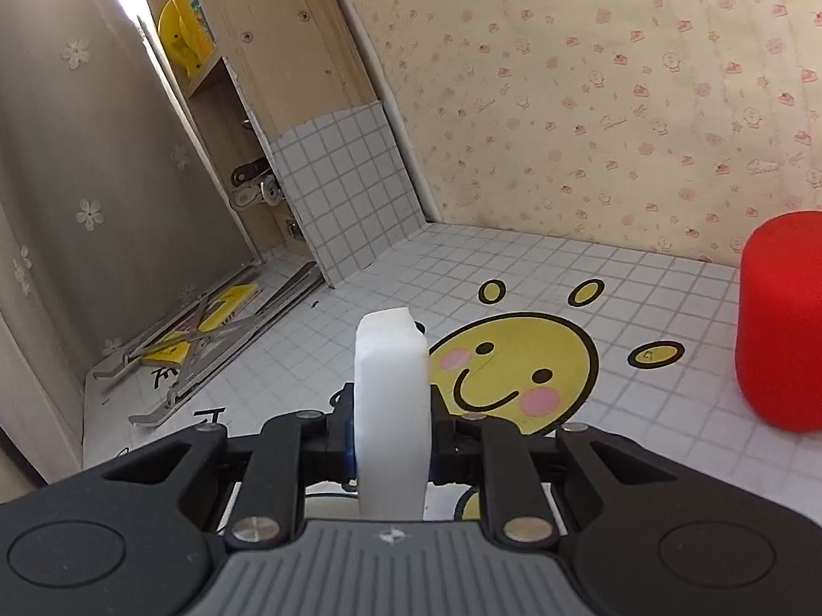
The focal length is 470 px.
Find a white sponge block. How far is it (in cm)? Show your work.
Pixel: (391, 443)
Edge pixels: (354, 414), (430, 414)
Span in the image = 430 - 354 = 76 px
Actual span: about 1.6 cm
Depth = focal length * actual span / span in the image = 470 * 1.6 / 76 = 9.9 cm
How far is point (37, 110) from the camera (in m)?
0.379
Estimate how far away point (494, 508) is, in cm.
6.2
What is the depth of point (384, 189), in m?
0.477
